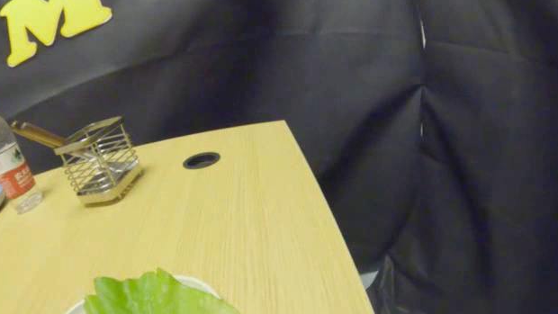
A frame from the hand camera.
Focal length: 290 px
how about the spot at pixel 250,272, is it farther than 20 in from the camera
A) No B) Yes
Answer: A
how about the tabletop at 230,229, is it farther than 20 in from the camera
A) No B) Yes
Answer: A
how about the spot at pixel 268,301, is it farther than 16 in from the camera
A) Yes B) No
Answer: B
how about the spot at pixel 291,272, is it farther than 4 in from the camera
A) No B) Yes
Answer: B
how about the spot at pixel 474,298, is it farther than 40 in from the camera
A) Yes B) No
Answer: B
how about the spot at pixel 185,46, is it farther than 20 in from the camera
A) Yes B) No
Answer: A
